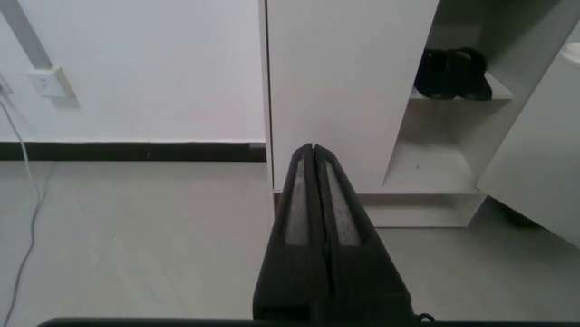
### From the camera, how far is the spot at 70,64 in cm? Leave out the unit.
69.4

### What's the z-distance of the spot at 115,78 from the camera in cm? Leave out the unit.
72.0

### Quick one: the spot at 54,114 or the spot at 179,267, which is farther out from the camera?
spot at 54,114

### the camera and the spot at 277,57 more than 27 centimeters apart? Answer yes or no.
yes

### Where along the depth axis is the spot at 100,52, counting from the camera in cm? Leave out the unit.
67.7

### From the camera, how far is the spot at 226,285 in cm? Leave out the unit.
61.8

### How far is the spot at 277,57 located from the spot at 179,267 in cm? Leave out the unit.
49.0

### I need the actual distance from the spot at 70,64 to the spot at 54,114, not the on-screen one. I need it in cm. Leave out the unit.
17.6

